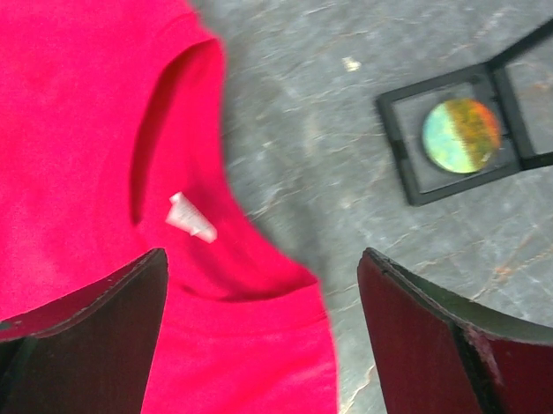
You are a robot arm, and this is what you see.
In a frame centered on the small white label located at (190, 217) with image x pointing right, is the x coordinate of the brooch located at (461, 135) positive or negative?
Positive
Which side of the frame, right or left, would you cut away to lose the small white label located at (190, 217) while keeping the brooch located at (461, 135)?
Left
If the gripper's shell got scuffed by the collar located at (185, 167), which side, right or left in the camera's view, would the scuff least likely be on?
Right
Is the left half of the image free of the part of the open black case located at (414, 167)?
Yes
